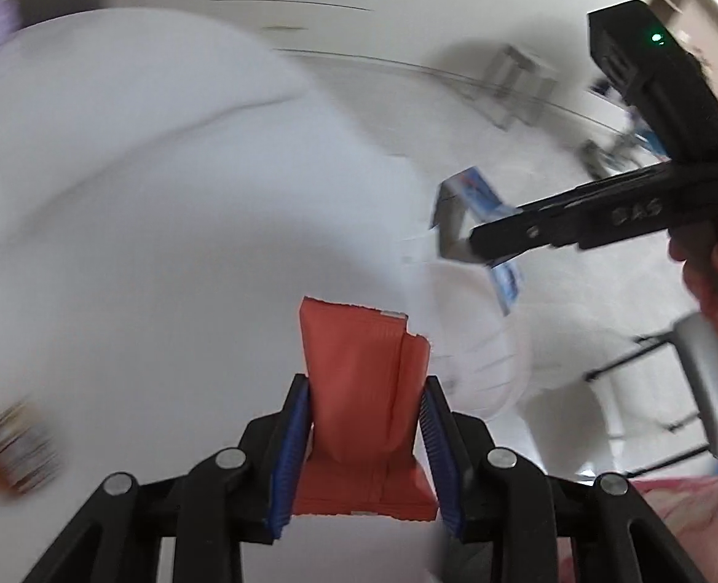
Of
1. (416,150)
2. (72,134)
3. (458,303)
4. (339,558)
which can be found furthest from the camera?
(416,150)

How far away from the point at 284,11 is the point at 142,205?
6.078 ft

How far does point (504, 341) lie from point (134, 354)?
1.706ft

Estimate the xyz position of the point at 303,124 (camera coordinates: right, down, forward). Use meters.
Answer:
(-0.053, -0.160, 0.336)

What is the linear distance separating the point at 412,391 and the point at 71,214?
29.5cm

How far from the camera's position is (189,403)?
7.85 inches

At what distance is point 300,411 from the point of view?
0.098 m

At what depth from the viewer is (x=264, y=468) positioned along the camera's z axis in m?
0.073

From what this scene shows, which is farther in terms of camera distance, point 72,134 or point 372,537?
point 72,134

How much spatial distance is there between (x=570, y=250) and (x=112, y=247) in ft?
5.474

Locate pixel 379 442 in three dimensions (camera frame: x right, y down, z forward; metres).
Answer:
(0.006, 0.044, 0.104)

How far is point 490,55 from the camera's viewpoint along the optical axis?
5.979 feet

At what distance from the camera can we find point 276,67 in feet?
1.253

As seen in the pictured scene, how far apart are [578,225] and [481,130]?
1877 millimetres

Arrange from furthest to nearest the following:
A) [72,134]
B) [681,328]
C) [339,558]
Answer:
1. [681,328]
2. [72,134]
3. [339,558]

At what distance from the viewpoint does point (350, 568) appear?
0.567ft

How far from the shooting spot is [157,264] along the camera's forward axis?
0.773 feet

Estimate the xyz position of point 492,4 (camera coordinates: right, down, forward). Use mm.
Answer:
(717, -1562, 1519)

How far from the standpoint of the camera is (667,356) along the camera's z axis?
53.91 inches

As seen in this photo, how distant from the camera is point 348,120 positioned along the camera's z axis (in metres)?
0.355

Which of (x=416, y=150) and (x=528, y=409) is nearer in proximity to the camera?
(x=528, y=409)

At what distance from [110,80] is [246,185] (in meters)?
0.268
